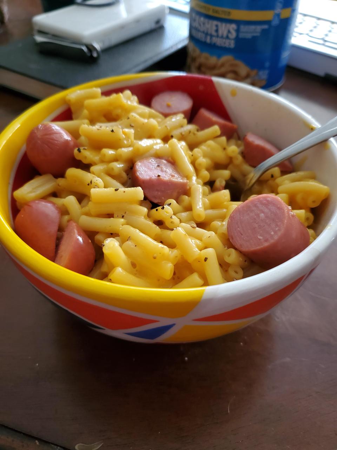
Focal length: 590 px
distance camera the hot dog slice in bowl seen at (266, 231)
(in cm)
23.8 cm
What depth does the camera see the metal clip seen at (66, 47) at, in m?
0.394 m
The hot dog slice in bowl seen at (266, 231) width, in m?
0.027 m
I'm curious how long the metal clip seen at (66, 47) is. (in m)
0.044 m
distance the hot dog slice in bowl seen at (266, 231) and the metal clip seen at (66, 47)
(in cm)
22.4 cm
